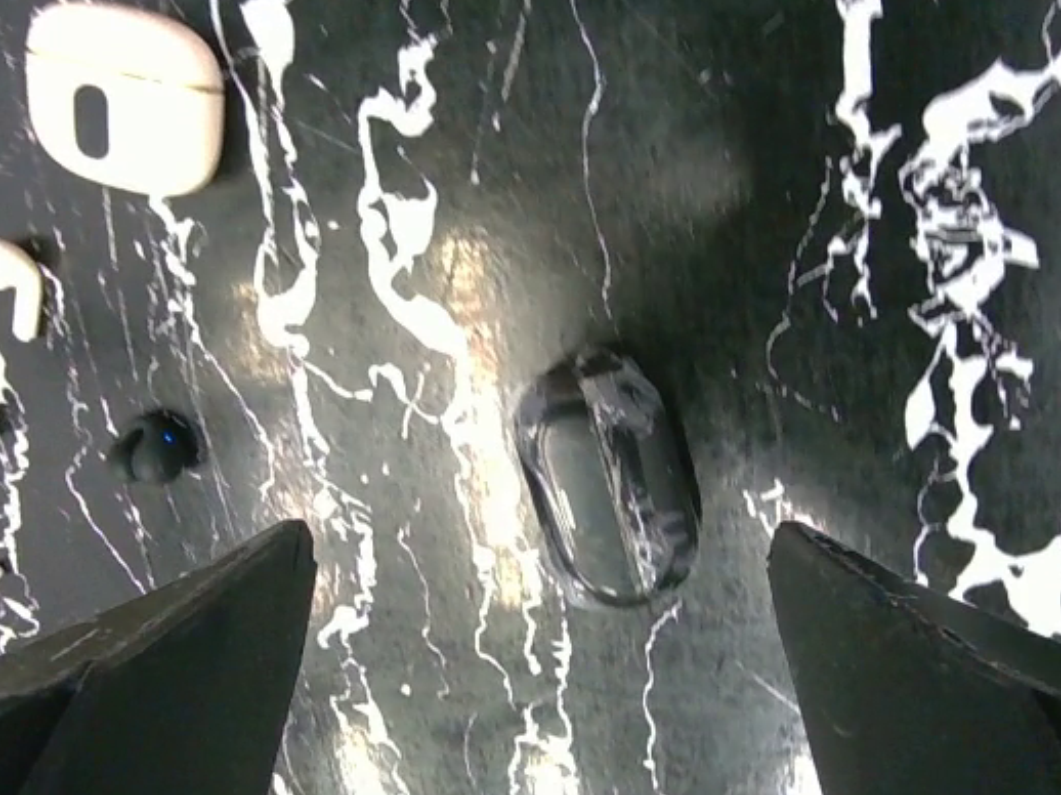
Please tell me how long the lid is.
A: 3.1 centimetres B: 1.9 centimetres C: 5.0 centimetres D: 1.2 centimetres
C
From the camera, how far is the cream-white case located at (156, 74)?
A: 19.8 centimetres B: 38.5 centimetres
A
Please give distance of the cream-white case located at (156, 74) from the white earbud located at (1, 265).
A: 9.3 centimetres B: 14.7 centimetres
A
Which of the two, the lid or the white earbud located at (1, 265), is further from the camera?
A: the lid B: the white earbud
B
